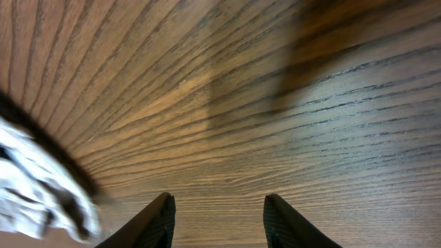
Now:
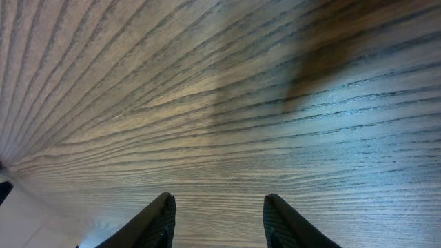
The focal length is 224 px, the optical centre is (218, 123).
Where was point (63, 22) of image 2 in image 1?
[31, 70]
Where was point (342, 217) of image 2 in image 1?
hidden
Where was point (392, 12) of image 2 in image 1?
[247, 56]
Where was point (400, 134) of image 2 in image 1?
[294, 141]
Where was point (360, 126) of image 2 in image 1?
[265, 136]
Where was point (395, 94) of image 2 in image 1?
[277, 111]
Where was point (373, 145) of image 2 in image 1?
[280, 150]
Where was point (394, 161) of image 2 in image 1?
[300, 162]
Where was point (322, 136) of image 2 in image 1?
[241, 145]
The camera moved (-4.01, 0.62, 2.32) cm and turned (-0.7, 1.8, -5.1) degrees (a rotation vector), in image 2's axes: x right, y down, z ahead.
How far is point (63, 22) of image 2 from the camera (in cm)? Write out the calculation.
In image 1: (31, 70)
Lens distortion: small
Without the rotation = (31, 70) rotated by (0.7, -1.8, 5.1) degrees = (24, 48)
Disparity in x = 24 - 63 = -39 px
Pixels from centre = 24 - 218 = -194 px
Depth = (focal length × move right - pixels from centre × move ahead) / disparity = (224 × (-4.01) - (-194) × 2.32) / (-39) = (-898.24 - (-450.08)) / (-39) = -448.16 / (-39) = 11.5 cm
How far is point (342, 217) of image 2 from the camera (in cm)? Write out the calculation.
In image 1: hidden, so can't triangulate
Estimated depth ≈ 13.9 cm
